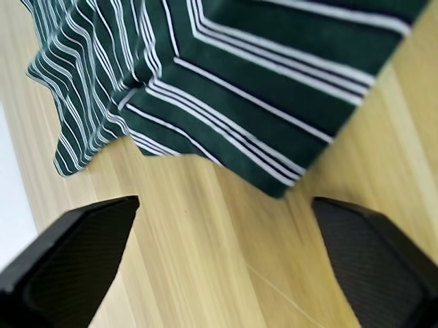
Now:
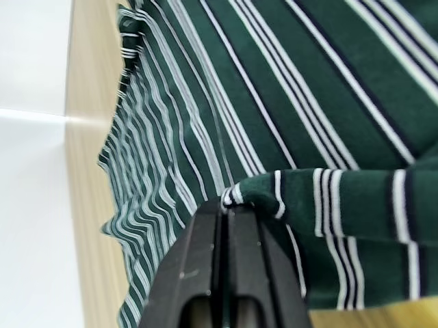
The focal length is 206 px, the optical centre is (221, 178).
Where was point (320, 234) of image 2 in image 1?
moved
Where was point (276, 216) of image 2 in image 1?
moved
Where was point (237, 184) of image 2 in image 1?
moved
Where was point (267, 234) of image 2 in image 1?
on the gripper
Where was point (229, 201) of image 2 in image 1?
moved
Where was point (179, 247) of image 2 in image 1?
on the gripper
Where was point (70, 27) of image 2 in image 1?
out of view
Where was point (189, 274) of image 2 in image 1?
moved
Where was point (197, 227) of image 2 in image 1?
on the gripper
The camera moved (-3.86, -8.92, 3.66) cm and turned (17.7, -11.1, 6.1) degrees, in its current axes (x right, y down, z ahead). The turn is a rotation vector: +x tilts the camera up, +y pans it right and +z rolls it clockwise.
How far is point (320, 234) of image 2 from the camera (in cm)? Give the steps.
In image 1: it moved, so can't triangulate
Depth: about 7.6 cm
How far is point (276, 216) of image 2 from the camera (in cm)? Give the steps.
In image 1: it moved, so can't triangulate
Depth: about 8.1 cm
